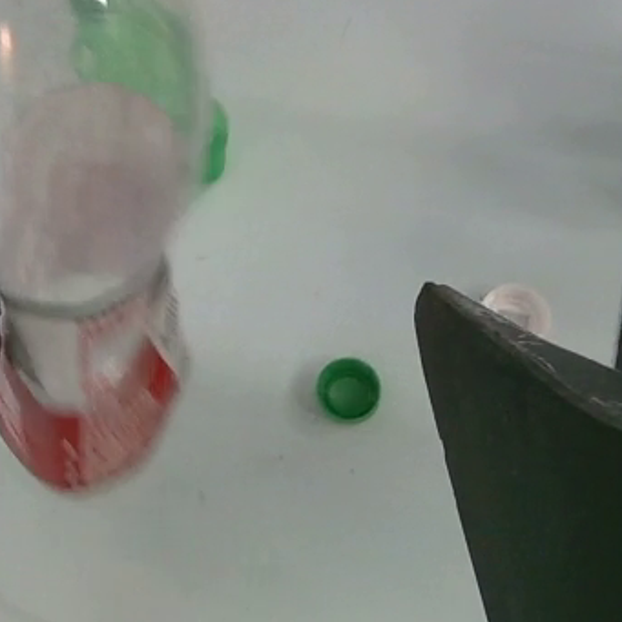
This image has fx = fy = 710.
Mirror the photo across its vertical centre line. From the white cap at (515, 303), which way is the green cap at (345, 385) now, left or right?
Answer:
Right
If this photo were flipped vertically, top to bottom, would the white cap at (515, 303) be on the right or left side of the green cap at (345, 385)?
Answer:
Right
